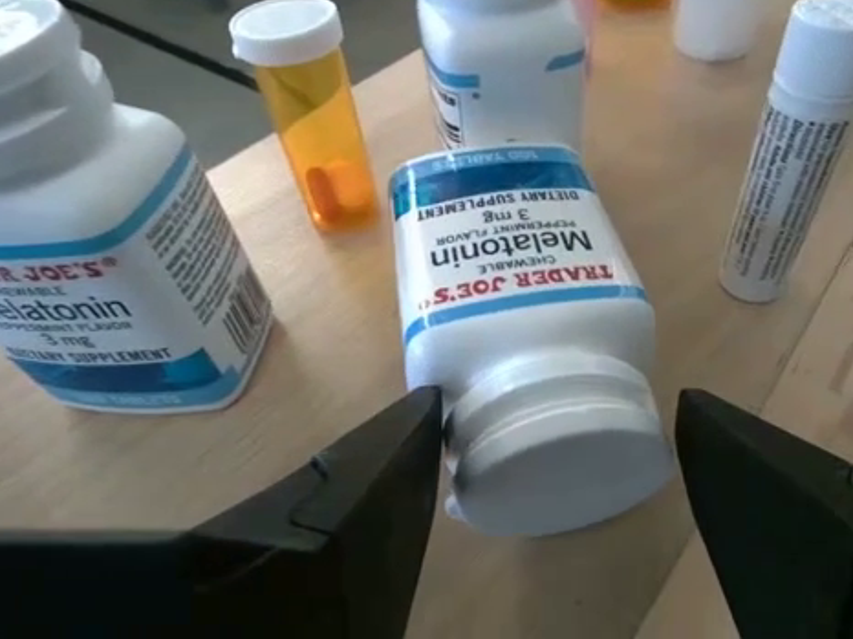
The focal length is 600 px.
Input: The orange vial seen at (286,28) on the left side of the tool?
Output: Yes.
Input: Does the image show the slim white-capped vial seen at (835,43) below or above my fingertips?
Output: In the image, the slim white-capped vial seen at (835,43) is above the fingertips.
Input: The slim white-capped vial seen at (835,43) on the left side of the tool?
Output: No.
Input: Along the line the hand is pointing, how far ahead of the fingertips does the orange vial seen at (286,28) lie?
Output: 5 centimetres more.
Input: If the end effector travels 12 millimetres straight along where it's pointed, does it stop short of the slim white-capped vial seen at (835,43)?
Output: Yes.
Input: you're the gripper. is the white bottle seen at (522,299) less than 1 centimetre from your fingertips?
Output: No.
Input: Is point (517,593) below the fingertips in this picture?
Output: Yes.
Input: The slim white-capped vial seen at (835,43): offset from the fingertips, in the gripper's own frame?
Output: It's 5 centimetres to the right, 7 centimetres up and 2 centimetres forward.
